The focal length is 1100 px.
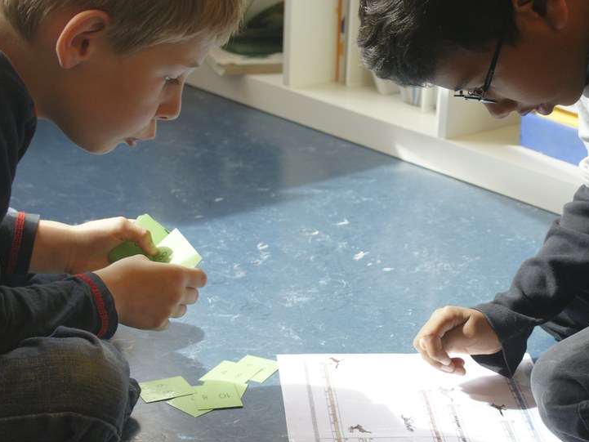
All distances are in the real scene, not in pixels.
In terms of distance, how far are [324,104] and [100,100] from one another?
3.48 feet

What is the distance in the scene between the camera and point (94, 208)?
5.43ft

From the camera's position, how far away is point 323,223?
1.65 metres

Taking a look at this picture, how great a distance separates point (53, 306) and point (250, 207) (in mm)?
698

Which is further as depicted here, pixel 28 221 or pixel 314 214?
pixel 314 214

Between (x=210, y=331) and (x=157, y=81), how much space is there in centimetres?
40

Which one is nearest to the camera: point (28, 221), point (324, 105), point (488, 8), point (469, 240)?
point (488, 8)

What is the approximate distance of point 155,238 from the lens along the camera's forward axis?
1.27 meters

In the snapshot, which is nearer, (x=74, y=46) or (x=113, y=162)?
(x=74, y=46)

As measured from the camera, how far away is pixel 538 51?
994 millimetres

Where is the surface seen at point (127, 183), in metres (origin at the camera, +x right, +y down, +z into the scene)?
(-0.26, -0.06, 1.77)

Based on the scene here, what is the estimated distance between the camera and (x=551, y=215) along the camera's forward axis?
171 cm

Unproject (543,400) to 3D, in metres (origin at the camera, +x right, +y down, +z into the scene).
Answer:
(0.26, 0.19, 1.13)

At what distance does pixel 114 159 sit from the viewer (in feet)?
6.13

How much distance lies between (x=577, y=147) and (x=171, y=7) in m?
0.94

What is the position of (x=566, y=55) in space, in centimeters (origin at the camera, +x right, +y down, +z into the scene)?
(25, -15, 100)

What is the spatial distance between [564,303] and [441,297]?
20cm

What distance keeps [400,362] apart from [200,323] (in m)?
0.25

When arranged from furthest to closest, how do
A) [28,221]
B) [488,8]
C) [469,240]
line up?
[469,240] > [28,221] > [488,8]

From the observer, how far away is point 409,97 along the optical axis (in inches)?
81.4

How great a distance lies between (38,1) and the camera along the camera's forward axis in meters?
0.98

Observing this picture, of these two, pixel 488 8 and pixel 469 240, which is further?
pixel 469 240

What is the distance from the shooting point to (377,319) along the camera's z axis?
1.36 m
